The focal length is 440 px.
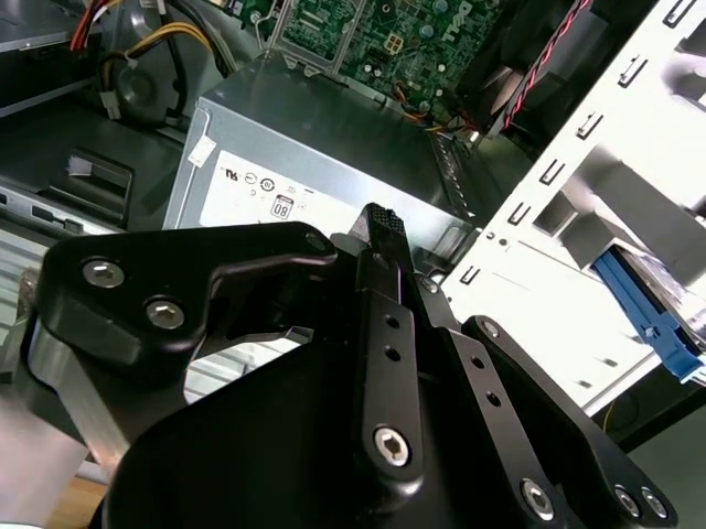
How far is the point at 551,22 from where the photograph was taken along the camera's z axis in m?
0.186

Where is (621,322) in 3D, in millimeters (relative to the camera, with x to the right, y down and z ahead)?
(279, 61, 446)

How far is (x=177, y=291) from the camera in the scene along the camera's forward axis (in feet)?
0.253

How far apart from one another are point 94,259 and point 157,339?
21mm

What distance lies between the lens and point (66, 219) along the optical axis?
0.210 meters

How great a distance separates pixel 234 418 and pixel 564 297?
0.431 m

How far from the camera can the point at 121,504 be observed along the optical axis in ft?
0.163

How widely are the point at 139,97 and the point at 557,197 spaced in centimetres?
33.6

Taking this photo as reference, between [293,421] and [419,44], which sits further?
[419,44]

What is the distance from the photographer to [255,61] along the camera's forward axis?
264 mm

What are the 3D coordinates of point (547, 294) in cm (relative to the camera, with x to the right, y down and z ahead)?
(19.5, 3.1, 43.0)

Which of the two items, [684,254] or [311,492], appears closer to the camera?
[311,492]

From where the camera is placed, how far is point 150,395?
0.225 feet

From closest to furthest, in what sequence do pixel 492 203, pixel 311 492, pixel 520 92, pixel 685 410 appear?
pixel 311 492
pixel 520 92
pixel 492 203
pixel 685 410

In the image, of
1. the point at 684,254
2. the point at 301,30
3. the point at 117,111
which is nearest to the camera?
the point at 684,254

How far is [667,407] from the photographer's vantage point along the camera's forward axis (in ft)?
5.429

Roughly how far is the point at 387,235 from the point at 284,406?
0.080 metres

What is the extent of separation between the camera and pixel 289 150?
0.196 m

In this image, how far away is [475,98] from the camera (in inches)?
9.37

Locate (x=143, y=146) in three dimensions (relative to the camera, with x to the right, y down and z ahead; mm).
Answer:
(-153, -87, 323)

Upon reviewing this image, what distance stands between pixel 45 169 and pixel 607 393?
1.900 feet

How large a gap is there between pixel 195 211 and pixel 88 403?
159mm

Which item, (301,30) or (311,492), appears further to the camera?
(301,30)
